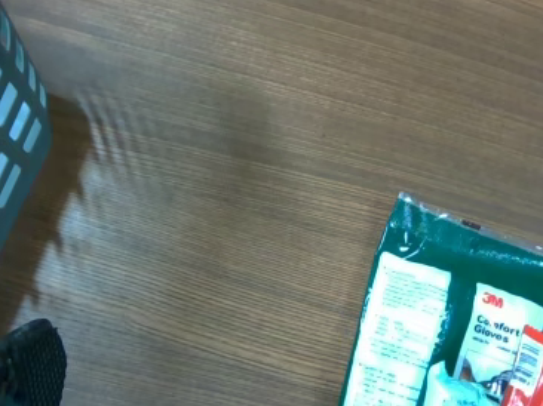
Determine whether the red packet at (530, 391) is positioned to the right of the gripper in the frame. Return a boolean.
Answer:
True
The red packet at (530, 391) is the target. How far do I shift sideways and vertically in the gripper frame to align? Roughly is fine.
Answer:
15 cm right, 20 cm down.
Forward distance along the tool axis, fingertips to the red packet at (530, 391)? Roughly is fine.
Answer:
16 cm.
